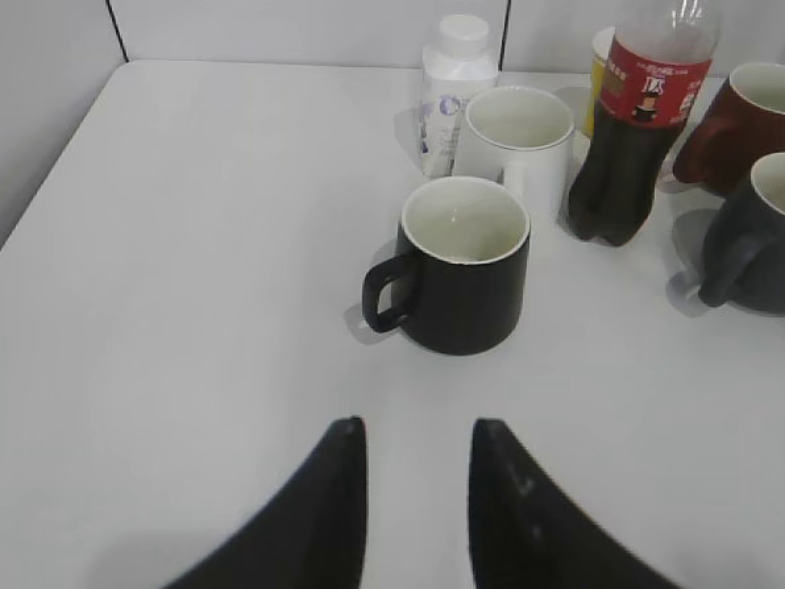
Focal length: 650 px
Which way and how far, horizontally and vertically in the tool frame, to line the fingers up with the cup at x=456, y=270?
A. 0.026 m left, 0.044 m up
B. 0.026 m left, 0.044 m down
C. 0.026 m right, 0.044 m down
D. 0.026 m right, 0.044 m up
C. 0.026 m right, 0.044 m down
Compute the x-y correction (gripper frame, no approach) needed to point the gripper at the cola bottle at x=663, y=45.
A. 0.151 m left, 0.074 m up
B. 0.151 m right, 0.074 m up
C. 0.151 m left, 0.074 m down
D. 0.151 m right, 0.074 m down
B. 0.151 m right, 0.074 m up
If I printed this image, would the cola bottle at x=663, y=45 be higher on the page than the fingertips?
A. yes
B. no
A. yes
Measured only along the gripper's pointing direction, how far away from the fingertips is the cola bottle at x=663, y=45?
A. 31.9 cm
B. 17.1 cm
A. 31.9 cm
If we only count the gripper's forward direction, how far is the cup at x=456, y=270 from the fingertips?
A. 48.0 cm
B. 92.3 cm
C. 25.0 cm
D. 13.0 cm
C. 25.0 cm
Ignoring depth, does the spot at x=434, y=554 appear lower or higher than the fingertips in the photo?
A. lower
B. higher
A. lower
